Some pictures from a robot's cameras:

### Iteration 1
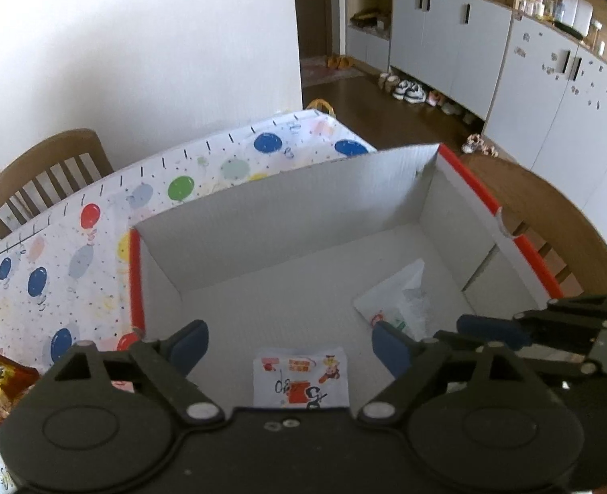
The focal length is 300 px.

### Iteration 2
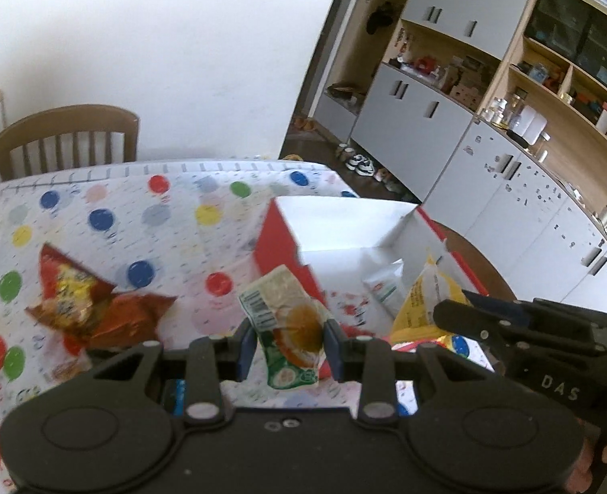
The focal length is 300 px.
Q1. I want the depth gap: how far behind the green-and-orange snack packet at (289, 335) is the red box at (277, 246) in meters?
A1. 0.223 m

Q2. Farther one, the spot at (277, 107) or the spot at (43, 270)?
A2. the spot at (277, 107)

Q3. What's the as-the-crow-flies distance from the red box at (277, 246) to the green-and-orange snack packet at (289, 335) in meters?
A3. 0.228 m

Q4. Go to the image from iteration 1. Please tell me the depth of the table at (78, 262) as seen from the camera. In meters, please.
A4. 0.313 m

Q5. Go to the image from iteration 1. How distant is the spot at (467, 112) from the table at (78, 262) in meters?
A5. 2.231 m

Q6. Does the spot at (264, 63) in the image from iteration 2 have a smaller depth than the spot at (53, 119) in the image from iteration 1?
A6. no

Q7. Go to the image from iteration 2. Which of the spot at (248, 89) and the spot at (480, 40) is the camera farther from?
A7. the spot at (480, 40)

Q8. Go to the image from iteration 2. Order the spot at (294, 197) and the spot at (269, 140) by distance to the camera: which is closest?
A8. the spot at (294, 197)

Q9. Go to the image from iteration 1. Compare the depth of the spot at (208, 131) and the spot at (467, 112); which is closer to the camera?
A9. the spot at (208, 131)

